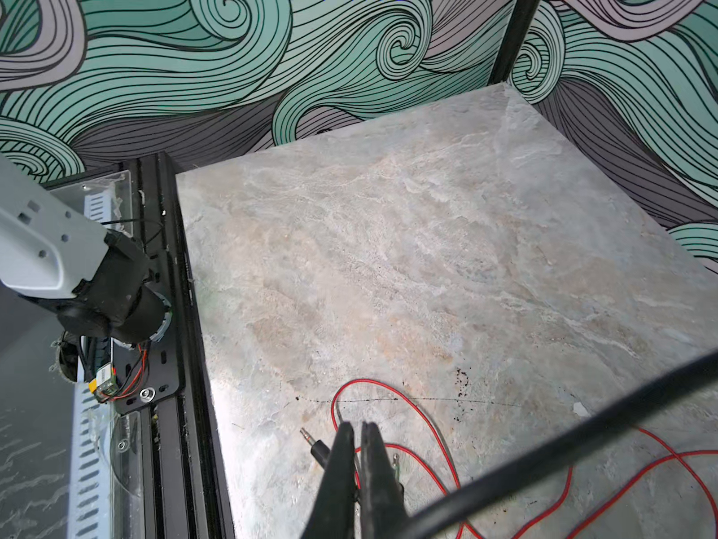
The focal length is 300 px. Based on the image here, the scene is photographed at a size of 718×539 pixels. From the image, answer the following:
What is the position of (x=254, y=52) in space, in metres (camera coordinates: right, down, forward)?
(-0.170, -0.330, 0.487)

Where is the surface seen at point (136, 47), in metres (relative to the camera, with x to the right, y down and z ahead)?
(-0.318, -0.296, 0.424)

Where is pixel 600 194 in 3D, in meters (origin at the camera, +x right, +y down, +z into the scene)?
(0.415, -0.121, 0.524)

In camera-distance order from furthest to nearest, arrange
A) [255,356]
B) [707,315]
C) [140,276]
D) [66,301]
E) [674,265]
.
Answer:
[674,265] > [707,315] > [255,356] > [140,276] > [66,301]

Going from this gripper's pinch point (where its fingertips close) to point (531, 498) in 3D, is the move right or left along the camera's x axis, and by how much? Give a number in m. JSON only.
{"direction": "right", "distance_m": 0.181}

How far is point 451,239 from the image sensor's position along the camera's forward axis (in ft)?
1.557

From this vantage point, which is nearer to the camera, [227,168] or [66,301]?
[66,301]

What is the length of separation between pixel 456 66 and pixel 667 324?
579 mm

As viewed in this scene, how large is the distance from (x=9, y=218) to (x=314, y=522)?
0.274 meters

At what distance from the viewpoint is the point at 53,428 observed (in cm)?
34.0

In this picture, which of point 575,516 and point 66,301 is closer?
point 66,301

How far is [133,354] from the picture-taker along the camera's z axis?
0.372 m

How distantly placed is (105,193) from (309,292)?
1.278 ft

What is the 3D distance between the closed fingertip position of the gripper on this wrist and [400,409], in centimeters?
28.8

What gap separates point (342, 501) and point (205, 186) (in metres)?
0.550

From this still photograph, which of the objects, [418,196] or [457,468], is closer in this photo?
[457,468]

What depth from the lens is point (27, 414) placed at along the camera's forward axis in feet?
1.134

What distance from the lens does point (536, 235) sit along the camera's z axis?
0.481 meters

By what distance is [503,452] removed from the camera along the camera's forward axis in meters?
0.341

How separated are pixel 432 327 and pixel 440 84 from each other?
0.541 meters

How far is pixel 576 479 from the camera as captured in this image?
12.98 inches

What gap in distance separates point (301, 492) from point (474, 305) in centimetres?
29.7

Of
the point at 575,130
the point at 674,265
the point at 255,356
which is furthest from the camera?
the point at 575,130

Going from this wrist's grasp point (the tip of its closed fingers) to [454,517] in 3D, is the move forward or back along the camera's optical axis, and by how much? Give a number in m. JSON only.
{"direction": "back", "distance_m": 0.029}

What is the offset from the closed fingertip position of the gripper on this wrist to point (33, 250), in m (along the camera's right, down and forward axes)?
(-0.238, -0.062, 0.126)

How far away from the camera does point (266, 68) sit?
0.513 meters

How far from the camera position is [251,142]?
0.604 metres
